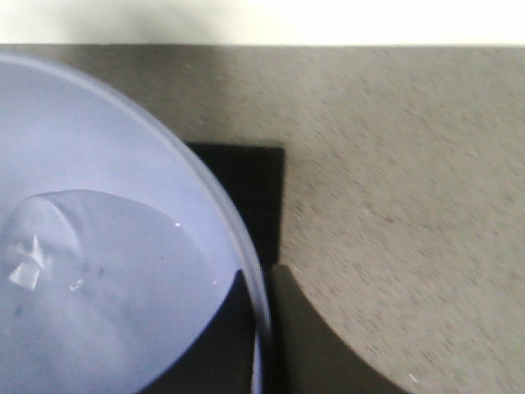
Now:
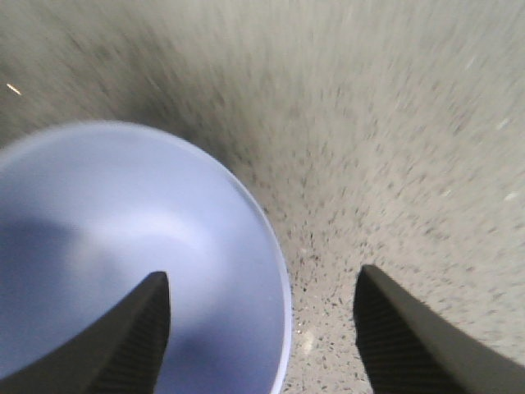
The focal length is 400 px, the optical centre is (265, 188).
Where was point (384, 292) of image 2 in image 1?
on the gripper
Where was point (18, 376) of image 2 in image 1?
on the gripper
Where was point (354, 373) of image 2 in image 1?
out of view
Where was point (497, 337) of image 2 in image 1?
out of view
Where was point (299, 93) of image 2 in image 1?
out of view
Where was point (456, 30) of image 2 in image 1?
out of view
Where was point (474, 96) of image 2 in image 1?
out of view
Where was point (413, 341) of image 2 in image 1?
on the gripper
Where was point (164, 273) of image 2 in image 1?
on the gripper
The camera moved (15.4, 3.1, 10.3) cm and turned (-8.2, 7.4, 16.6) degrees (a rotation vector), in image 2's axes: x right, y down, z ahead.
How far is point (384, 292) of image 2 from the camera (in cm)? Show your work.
In image 1: it moves with the camera, so can't triangulate
Depth by eye ~ 9.5 cm
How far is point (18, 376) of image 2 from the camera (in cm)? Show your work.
In image 1: it moves with the camera, so can't triangulate
Depth by eye ~ 6.7 cm
